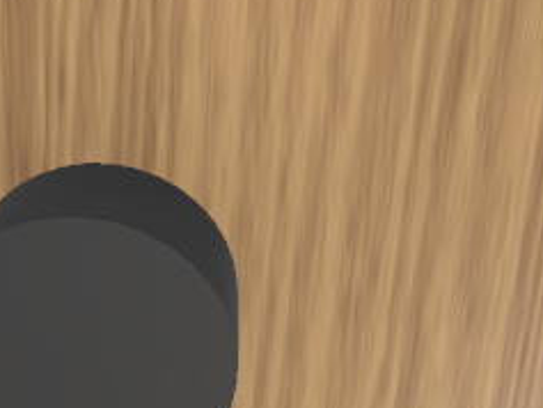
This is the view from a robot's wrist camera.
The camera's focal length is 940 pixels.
Give me the depth of the spot at (44, 104). (Unit: m) Use a full sentence.
=> The camera is separated from the spot at (44, 104) by 0.182 m.
camera to the spot at (42, 97) distance pls
(Unit: m) Use a full sentence.
=> Measured from the camera, the spot at (42, 97) is 0.182 m away.
Now find how far the spot at (42, 97) is from the cap at (83, 335). (Unit: m) Use a full sentence.
=> Going straight from the cap at (83, 335) to the spot at (42, 97) covers 0.048 m.
nearer the camera? the spot at (388, 351) or the spot at (150, 322)
Use a full sentence.
=> Between the spot at (388, 351) and the spot at (150, 322), the one more in the foreground is the spot at (150, 322).
Can you measure the spot at (429, 65) to the spot at (150, 322) in m? Use a full sentence.
=> The spot at (429, 65) and the spot at (150, 322) are 0.073 m apart.
Please report the distance between the lens and the spot at (429, 65). (Unit: m) Use a full sentence.
=> The spot at (429, 65) has a depth from the camera of 0.183 m.
Report the depth value at the spot at (189, 99). (Unit: m) Use a full sentence.
=> Measured from the camera, the spot at (189, 99) is 0.183 m away.
Find the real distance, not the image one, between the spot at (44, 104) and the spot at (388, 351). (Unit: m) Use a full sentence.
=> Measured in 3D, the distance from the spot at (44, 104) to the spot at (388, 351) is 0.088 m.
